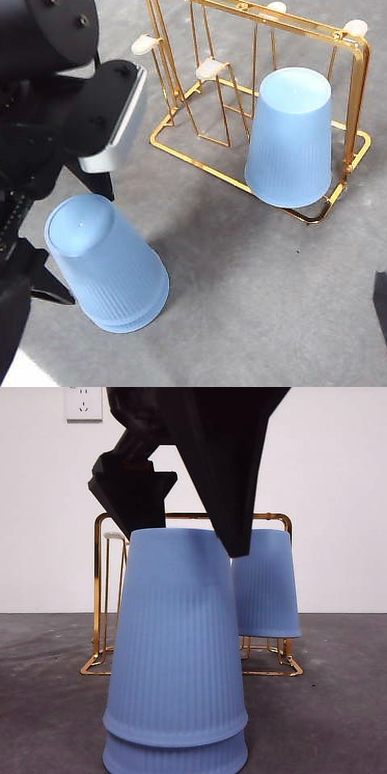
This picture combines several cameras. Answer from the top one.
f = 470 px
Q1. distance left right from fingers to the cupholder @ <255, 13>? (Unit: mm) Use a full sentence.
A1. The TCP must translate sideways to align with the cupholder @ <255, 13>, by 46mm to the right.

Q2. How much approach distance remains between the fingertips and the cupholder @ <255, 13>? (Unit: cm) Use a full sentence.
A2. In the pointing direction, the distance still to close between the jaws and the cupholder @ <255, 13> is 31.6cm.

